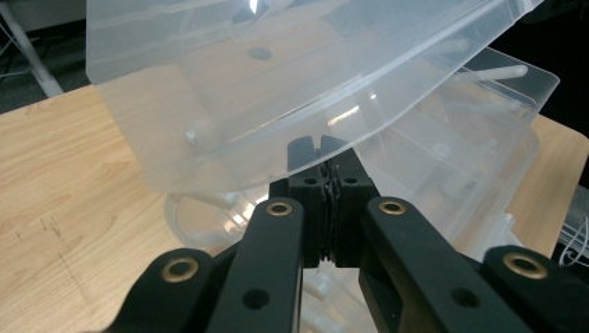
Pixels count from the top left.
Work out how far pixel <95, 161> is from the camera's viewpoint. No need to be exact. 36 centimeters
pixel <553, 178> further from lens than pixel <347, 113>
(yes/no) yes
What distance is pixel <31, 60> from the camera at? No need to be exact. 132 centimeters
